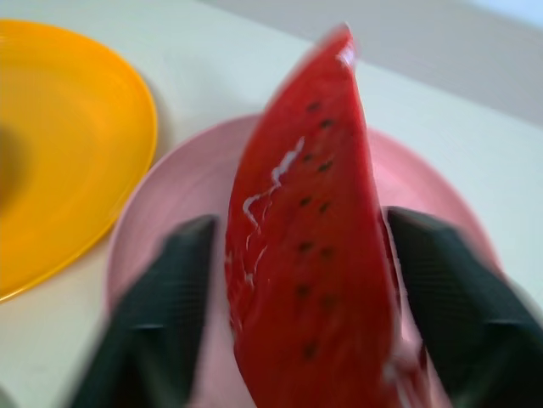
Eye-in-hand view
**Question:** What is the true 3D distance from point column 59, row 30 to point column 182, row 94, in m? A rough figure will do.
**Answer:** Approximately 0.09 meters.

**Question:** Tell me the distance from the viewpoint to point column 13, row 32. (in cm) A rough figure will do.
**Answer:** Point column 13, row 32 sits about 23 centimeters away.

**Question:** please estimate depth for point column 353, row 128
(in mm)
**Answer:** Looks like 106 millimeters.

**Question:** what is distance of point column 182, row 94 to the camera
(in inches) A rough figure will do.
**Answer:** Roughly 10 inches.

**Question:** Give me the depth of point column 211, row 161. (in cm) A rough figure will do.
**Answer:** It's roughly 20 centimeters from the lens.

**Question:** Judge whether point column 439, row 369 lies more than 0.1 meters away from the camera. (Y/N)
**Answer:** N.

